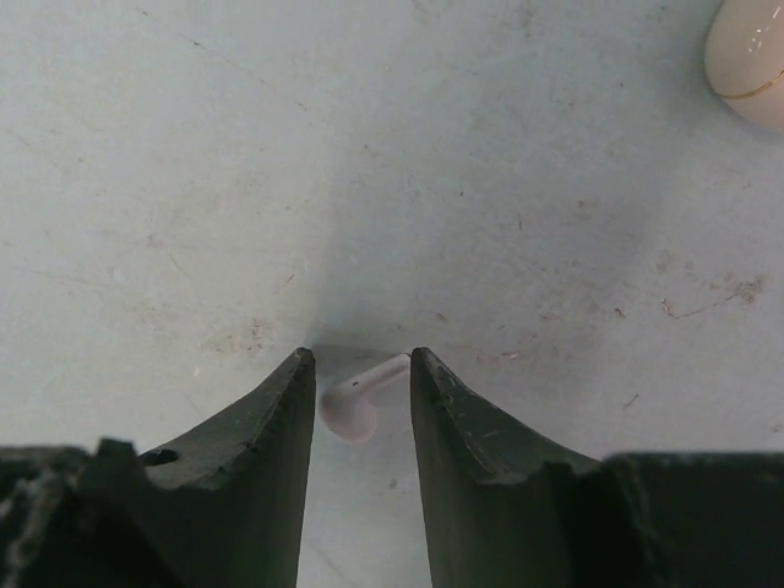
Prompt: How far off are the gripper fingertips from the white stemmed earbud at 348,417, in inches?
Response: roughly 0.9 in

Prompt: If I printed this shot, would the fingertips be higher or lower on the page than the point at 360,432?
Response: higher

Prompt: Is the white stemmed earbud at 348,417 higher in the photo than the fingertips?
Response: no

